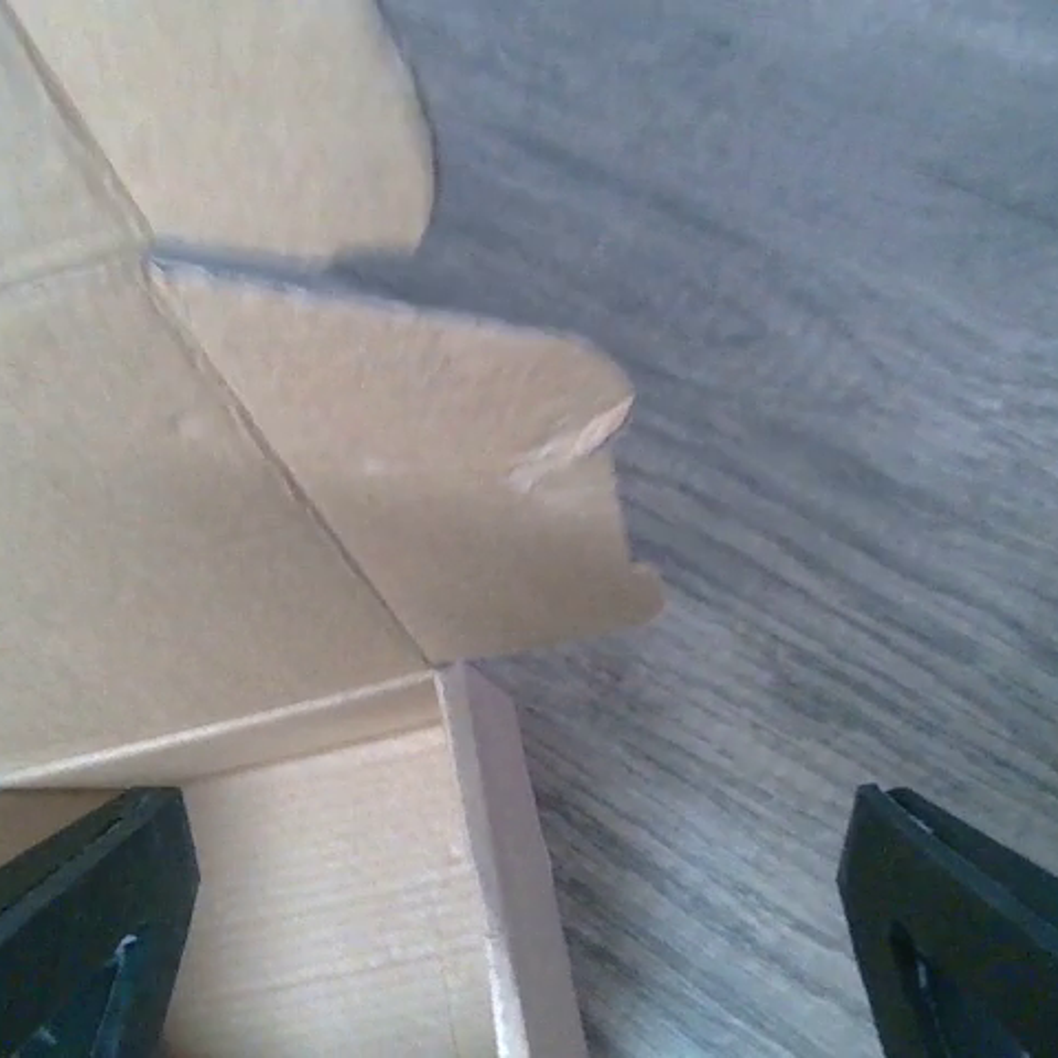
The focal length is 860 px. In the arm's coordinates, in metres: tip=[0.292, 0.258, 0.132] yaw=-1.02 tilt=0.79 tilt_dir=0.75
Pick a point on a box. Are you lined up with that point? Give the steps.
Box: pixel (159, 519)
Where the gripper would land if lowered straight down: (613, 833)
Gap right in the picture ≈ -0.049 m
Gap up in the picture ≈ 0.039 m
Picture right, in the arm's axes = (cos(yaw), sin(yaw)) = (cos(-1.02), sin(-1.02)) = (0.523, -0.852)
Picture up, in the arm's axes = (-sin(yaw), cos(yaw)) = (0.852, 0.523)
Move = gap right × picture right + gap up × picture up = -0.049 × (0.523, -0.852) + 0.039 × (0.852, 0.523) = (0.008, 0.062) m
New position = tip + move = (0.292, 0.258) + (0.008, 0.062) = (0.300, 0.320) m
Distance to move = √(0.008² + 0.062²) = 0.063 m
Lined up (within 0.02 m)? 0.063 ≥ 0.02, so no
